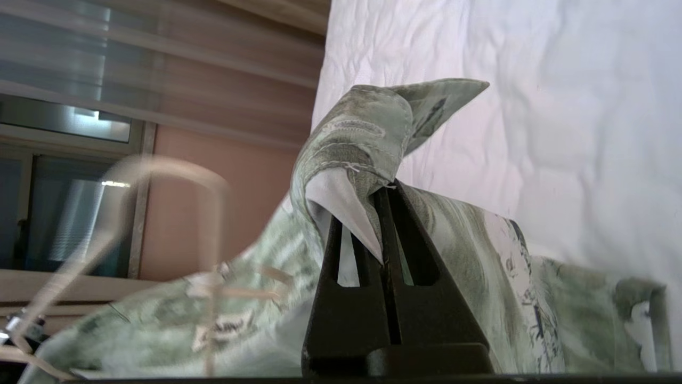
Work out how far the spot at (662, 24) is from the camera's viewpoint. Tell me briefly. 231 millimetres from the camera.
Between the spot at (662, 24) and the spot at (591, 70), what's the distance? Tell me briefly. Straight line: 46 millimetres.
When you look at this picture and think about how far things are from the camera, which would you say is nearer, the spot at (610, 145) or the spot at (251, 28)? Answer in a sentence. That would be the spot at (610, 145).
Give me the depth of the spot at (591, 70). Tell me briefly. Somewhere near 270 millimetres.
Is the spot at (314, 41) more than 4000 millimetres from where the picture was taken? no
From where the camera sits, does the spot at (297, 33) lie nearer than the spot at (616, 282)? no
